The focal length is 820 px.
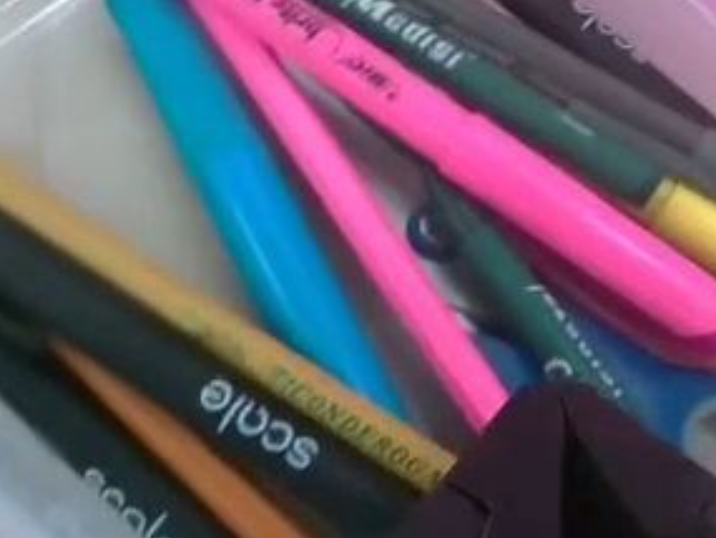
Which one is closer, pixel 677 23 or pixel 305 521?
pixel 305 521

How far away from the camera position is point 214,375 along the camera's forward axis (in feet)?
0.41

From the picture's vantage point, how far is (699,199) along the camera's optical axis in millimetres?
133

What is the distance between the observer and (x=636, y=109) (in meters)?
0.14

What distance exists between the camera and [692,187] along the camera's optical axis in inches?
5.26

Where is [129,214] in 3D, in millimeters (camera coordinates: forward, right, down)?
(151, -39, -9)

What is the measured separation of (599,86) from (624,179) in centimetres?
1.8

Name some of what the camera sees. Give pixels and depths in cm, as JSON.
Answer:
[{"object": "pink highlighter", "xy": [405, 126], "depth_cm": 13.9}]

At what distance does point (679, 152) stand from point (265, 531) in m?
0.09

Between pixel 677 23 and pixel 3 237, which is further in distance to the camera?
pixel 677 23

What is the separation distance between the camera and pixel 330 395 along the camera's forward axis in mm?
125

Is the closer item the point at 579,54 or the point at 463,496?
the point at 463,496

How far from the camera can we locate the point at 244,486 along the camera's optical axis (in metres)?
0.12

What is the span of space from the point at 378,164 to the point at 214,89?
3.1 centimetres

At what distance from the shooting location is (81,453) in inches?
5.03

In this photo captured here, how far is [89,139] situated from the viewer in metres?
0.15

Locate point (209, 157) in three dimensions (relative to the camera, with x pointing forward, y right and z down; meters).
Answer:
(0.141, -0.024, -0.019)

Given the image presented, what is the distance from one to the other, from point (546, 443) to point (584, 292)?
5.9 centimetres
